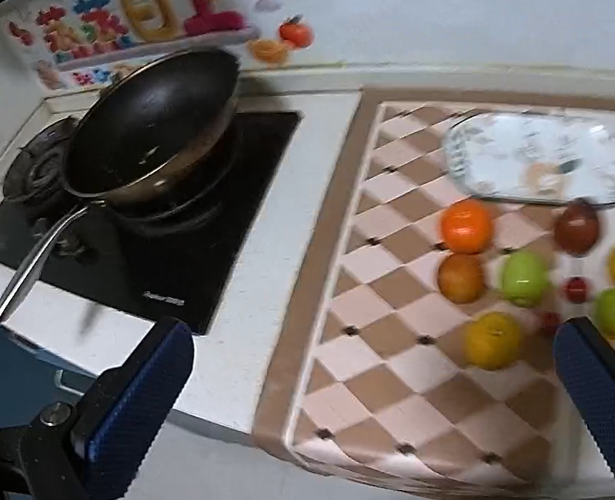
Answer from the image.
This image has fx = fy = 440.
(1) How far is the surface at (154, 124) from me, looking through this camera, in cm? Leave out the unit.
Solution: 70.4
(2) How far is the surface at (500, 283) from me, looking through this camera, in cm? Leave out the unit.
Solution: 43.5
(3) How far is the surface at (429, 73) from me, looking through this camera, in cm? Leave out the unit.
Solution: 64.9
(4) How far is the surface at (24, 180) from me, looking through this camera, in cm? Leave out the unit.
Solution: 83.9
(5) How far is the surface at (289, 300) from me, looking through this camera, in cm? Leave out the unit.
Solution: 53.4
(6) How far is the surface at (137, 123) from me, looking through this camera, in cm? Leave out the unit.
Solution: 70.1
